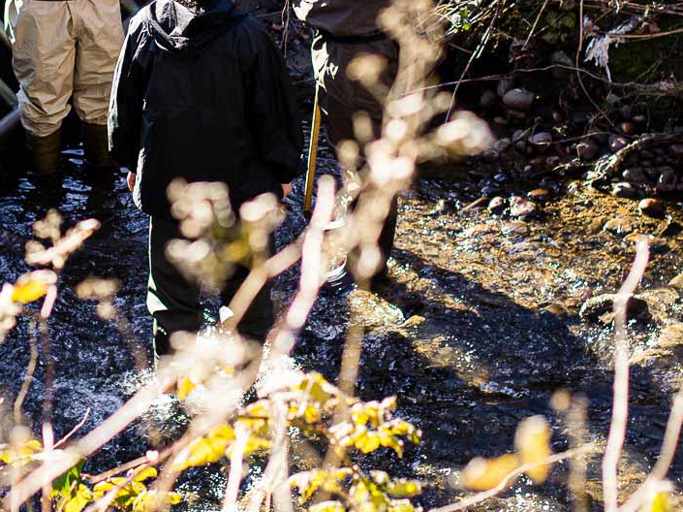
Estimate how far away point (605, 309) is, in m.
5.918
